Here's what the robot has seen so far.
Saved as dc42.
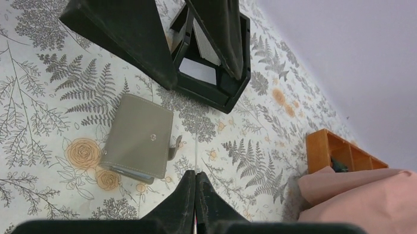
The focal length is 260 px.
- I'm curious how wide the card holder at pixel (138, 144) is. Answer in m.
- 0.080 m.
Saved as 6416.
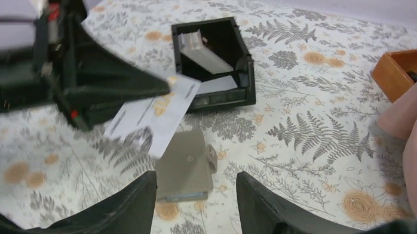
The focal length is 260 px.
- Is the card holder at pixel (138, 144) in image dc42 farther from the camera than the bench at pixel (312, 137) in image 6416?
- No.
